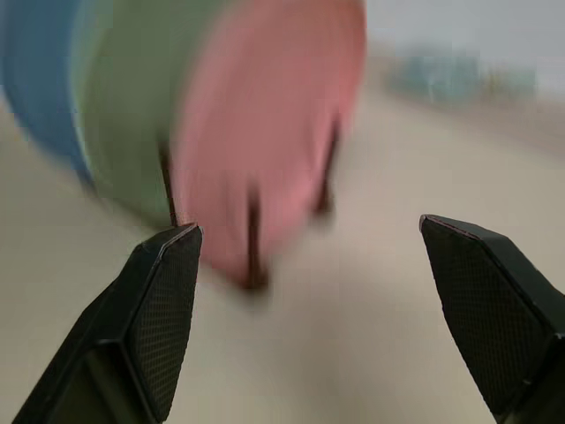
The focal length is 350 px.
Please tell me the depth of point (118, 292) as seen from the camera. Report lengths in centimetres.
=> 6.3 centimetres
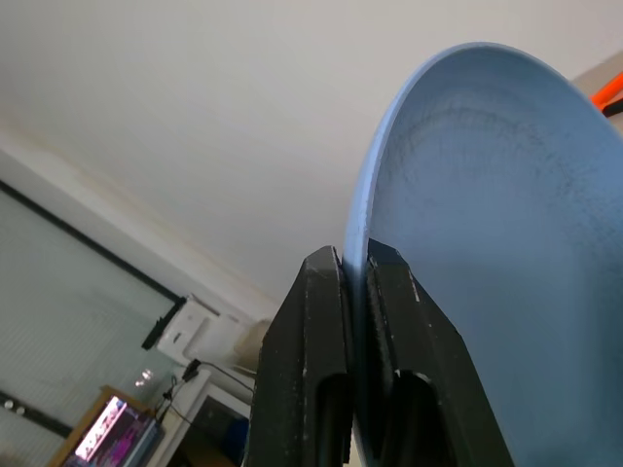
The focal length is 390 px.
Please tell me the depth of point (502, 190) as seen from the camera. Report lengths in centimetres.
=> 16.2 centimetres
